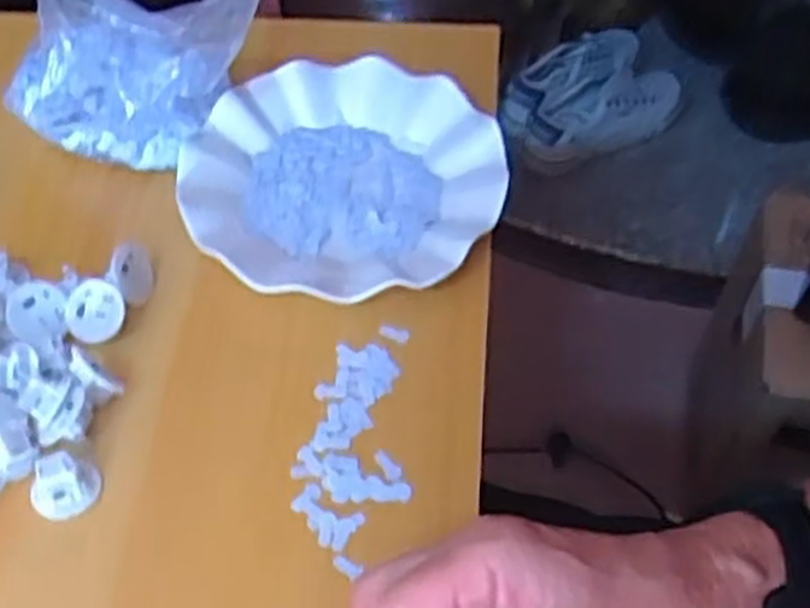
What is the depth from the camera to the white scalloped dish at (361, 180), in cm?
54.2
